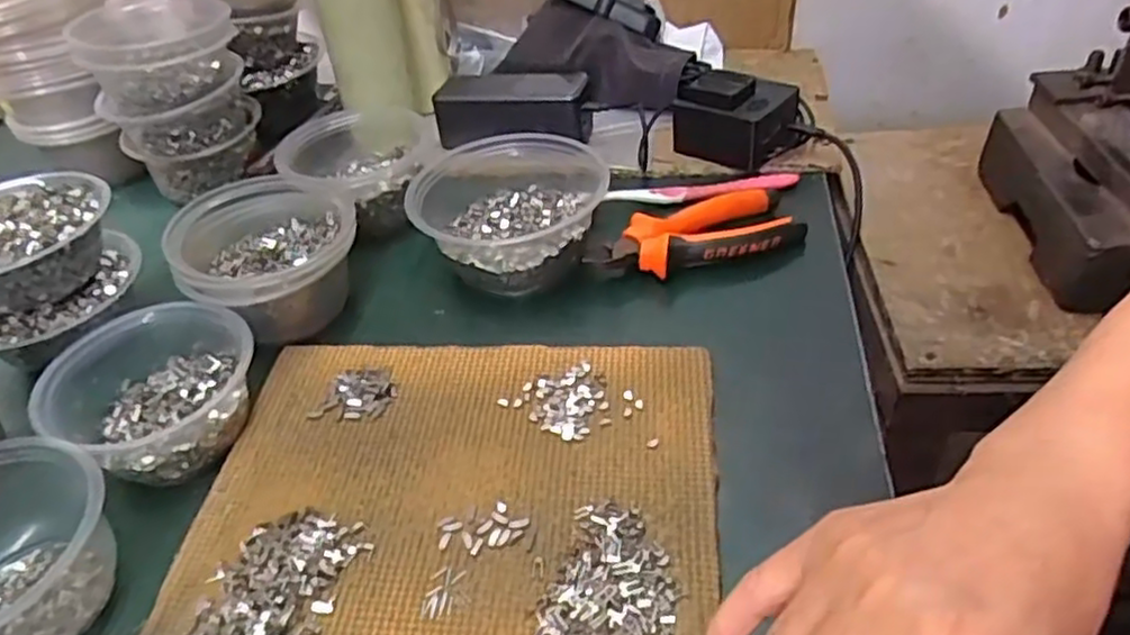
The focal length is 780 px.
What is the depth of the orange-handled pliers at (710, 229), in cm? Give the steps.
Opposite edges: (589, 262), (794, 219)
Real size across the line of sight ≈ 14.6 cm
Apparent size = √((794 − 589)² + (262 − 219)²) = 209 px
Depth = focal length × real size ÷ apparent size = 780 × 14.6 ÷ 209 = 54.5 cm
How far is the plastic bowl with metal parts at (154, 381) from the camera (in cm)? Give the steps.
Opposite edges: (30, 394), (250, 392)
Real size across the line of sight ≈ 12.7 cm
Apparent size = √((250 − 30)² + (394 − 392)²) = 220 px
Depth = focal length × real size ÷ apparent size = 780 × 12.7 ÷ 220 = 45.0 cm
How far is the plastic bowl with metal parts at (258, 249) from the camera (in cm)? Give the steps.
Opposite edges: (162, 240), (355, 240)
Real size across the line of sight ≈ 12.9 cm
Apparent size = 355 − 162 = 193 px
Depth = focal length × real size ÷ apparent size = 780 × 12.9 ÷ 193 = 52.1 cm
